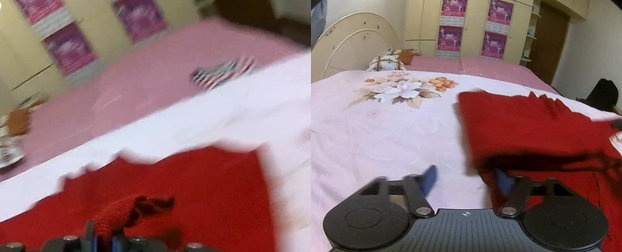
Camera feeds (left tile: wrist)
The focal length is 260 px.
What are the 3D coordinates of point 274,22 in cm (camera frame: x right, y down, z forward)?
(157.4, -137.1, 291.3)

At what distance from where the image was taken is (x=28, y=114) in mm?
1879

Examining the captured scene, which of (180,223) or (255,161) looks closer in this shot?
(180,223)

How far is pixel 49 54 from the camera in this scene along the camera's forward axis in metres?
2.33

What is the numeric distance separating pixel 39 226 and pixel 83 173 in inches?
3.60

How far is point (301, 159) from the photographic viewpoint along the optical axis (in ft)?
0.75

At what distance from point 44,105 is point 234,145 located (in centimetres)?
207.8

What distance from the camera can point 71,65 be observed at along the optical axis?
243.2cm

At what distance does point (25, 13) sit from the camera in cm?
209.4

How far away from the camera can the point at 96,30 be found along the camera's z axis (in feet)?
7.62

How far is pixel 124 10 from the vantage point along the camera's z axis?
2.28 m

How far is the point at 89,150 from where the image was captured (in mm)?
408

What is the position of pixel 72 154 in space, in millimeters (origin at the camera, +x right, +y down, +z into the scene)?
(-141, 48, 424)

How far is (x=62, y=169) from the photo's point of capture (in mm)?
395

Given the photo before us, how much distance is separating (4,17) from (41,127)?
1.36 metres

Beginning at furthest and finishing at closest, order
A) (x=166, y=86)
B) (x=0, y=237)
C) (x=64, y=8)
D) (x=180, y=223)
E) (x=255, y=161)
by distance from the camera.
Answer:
(x=64, y=8)
(x=166, y=86)
(x=0, y=237)
(x=255, y=161)
(x=180, y=223)

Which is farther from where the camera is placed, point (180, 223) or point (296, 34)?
point (296, 34)

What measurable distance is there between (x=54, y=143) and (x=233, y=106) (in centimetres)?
112.1

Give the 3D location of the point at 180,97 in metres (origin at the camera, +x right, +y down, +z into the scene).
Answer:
(0.095, -0.106, 0.954)

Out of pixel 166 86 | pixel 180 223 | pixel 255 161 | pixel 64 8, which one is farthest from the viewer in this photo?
pixel 64 8

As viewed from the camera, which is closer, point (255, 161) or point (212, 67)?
point (255, 161)

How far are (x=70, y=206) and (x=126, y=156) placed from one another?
0.311ft

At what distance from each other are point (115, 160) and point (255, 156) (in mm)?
173
